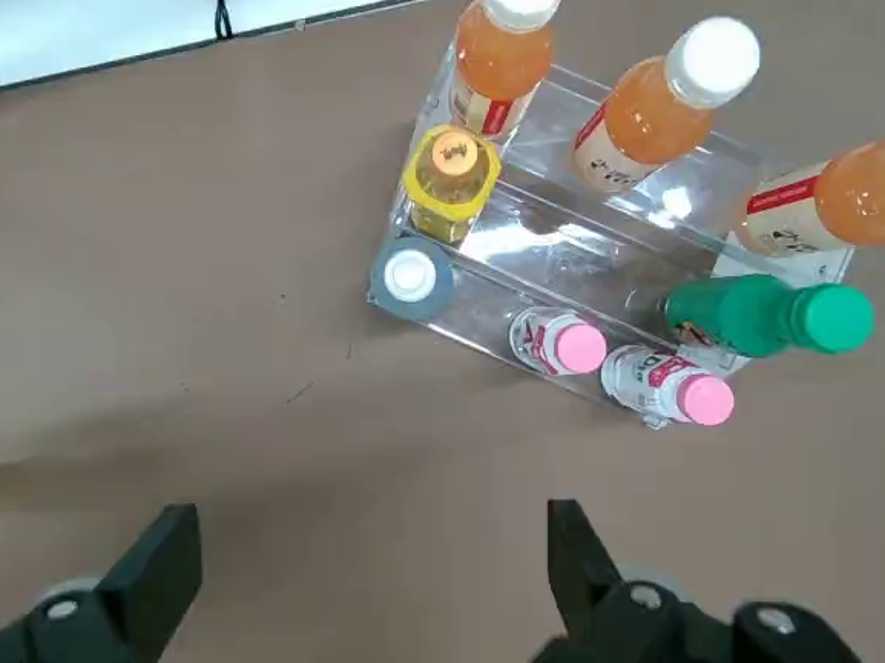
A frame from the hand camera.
How far ahead of the fingertips is the green bottle, measured along the gripper's pointing direction, in centimeters? Answer: 28.5
What two moves in the plane at right angles to the fingers would put the TCP in line with the green bottle, in centimeters? Use signs: + is right and up. Answer: 25.9, 1.0
